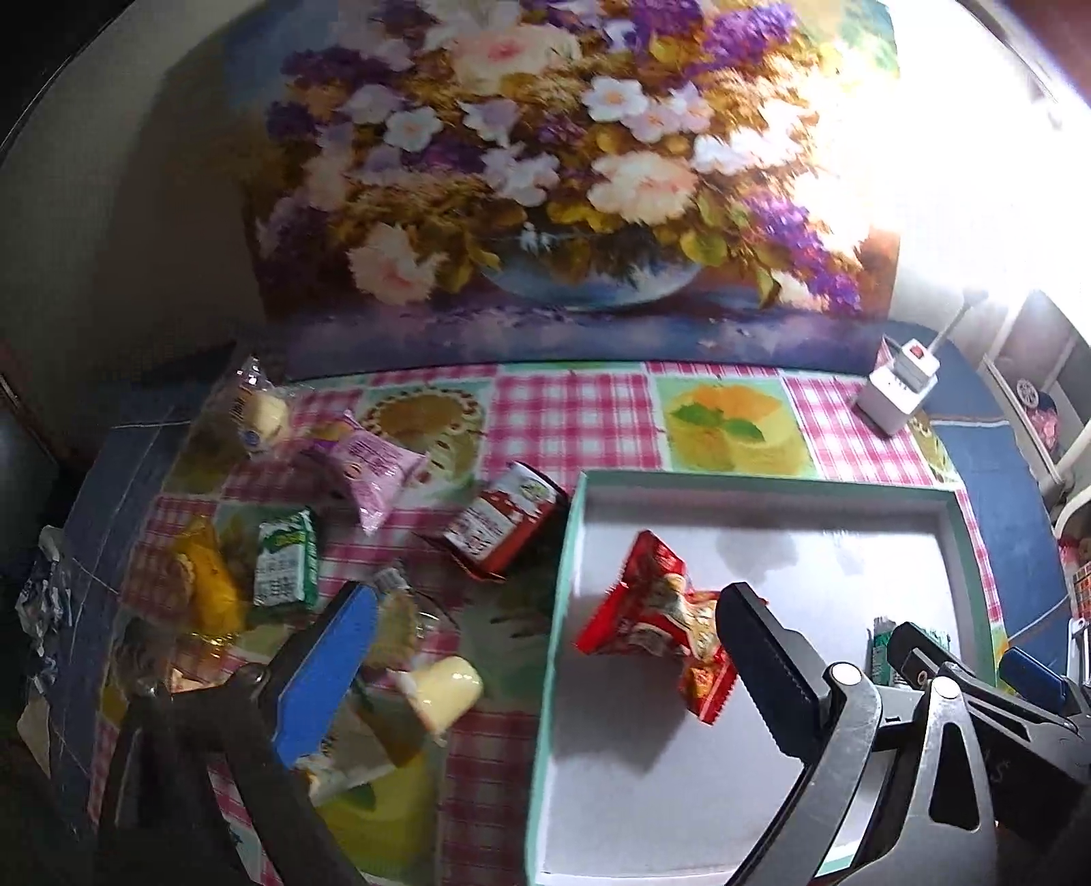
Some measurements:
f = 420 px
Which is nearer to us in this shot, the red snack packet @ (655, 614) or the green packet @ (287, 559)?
the red snack packet
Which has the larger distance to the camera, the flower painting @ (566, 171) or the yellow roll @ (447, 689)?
the flower painting
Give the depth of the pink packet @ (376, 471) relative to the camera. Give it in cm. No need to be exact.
approx. 25 cm
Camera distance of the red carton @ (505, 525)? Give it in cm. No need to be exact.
approx. 23 cm
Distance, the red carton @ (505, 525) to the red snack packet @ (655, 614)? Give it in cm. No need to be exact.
approx. 10 cm
